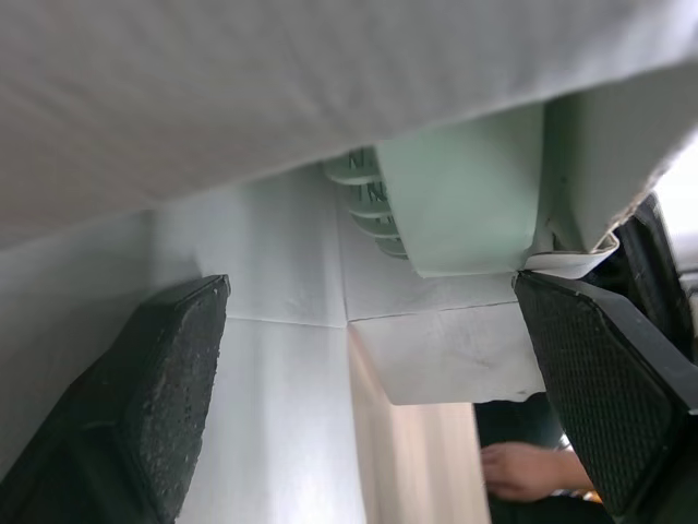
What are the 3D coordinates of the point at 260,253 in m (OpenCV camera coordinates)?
(-0.027, -0.002, 0.125)

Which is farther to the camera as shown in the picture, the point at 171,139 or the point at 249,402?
the point at 249,402

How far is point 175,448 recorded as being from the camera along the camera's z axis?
68 mm

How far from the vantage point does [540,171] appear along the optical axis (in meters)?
0.08

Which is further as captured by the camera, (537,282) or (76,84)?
(537,282)

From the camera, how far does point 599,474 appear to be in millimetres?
69

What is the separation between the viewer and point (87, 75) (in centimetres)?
5.0

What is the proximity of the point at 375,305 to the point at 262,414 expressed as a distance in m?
0.07

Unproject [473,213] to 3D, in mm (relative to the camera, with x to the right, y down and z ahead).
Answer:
(23, -9, 82)

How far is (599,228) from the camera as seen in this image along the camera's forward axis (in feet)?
0.23

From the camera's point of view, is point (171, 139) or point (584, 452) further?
point (584, 452)

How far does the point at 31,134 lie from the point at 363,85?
0.148 feet

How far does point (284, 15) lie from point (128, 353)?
0.05 meters

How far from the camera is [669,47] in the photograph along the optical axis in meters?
0.04

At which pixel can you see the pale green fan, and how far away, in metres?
(459, 186), 0.076 metres

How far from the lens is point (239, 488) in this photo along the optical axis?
0.10m

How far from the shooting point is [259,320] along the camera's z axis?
0.394ft

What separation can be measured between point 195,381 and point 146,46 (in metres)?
0.06
